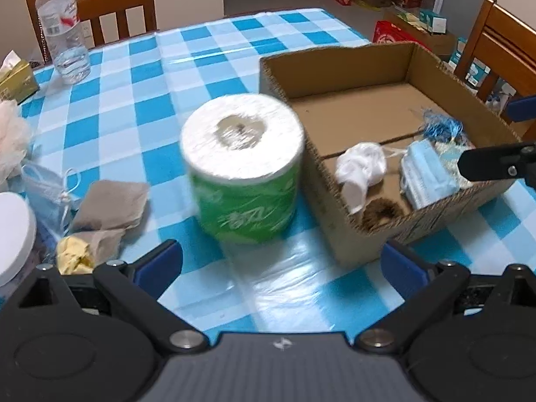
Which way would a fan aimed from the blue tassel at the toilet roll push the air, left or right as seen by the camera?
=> Left
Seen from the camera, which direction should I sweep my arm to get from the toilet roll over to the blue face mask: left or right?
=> Right
